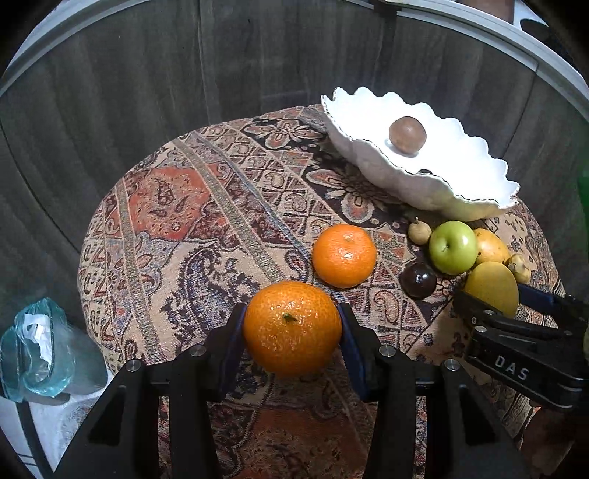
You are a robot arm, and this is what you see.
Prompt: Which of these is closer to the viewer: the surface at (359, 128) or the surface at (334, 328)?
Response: The surface at (334, 328), by the look of it.

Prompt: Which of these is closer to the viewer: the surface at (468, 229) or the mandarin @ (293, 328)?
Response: The mandarin @ (293, 328), by the look of it.

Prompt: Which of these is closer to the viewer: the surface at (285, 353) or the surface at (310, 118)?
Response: The surface at (285, 353), by the look of it.

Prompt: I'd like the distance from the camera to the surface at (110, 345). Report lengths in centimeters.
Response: That's 11.9 centimeters.

